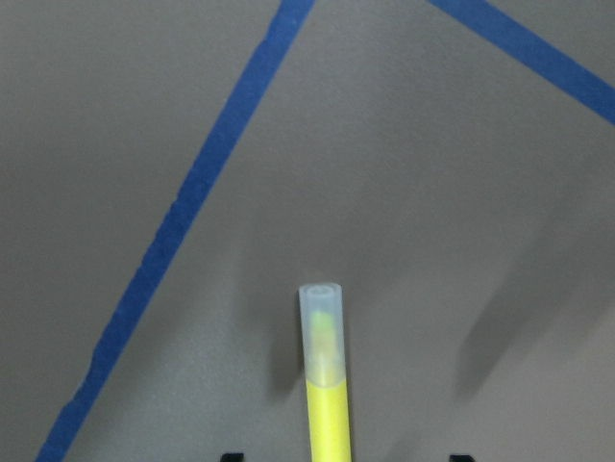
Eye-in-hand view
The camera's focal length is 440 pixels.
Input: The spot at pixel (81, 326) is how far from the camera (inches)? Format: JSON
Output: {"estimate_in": 6.9}
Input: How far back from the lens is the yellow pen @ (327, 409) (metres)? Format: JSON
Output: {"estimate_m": 0.168}
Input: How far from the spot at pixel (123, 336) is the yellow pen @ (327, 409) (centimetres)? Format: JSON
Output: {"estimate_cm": 8.5}
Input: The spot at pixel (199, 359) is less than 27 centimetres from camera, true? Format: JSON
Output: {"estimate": true}
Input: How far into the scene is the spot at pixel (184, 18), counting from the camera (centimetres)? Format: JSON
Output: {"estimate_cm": 15.4}
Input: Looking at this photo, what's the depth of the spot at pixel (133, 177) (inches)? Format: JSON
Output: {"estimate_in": 6.5}
